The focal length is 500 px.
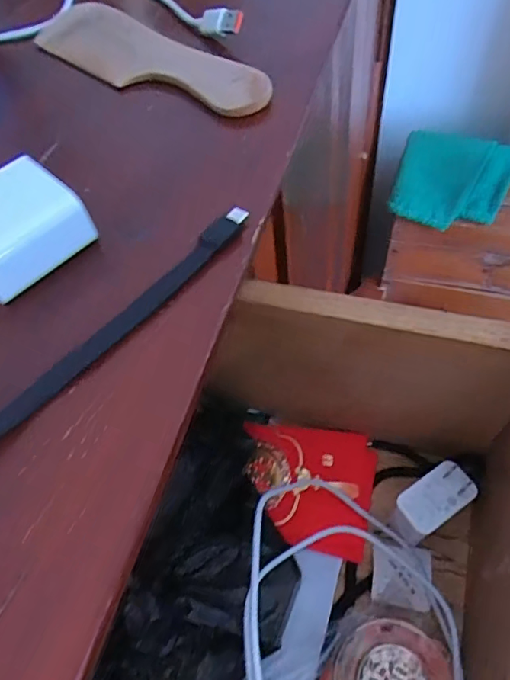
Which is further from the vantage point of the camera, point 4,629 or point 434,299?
point 434,299

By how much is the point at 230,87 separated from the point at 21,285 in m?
0.156

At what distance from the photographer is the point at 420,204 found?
82.9 cm

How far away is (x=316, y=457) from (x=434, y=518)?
3.75 inches

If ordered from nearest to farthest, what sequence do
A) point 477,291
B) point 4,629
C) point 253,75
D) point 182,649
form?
point 4,629, point 253,75, point 182,649, point 477,291

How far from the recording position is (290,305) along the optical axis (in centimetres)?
28.0

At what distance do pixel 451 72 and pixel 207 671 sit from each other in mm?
1317

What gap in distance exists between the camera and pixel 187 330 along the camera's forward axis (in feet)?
0.678

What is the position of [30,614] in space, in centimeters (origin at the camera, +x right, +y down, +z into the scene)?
(-6.9, 8.4, 15.5)

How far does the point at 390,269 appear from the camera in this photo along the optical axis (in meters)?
0.938

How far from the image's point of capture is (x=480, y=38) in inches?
41.64

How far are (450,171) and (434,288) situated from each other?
0.229 metres

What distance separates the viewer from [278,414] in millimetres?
410

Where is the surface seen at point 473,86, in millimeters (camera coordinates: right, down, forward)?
(552, -642, 1251)

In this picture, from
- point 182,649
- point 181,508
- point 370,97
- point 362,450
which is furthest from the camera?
point 370,97

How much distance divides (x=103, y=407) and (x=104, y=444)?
14mm

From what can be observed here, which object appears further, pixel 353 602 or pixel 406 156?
pixel 406 156

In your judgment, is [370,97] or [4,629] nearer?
[4,629]

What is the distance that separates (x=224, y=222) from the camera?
222 millimetres

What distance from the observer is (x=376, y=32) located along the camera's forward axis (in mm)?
670

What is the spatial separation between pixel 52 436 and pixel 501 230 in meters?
0.853

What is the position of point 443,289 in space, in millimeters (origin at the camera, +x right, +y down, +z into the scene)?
(354, -96, 938)

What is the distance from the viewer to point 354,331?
0.918 feet
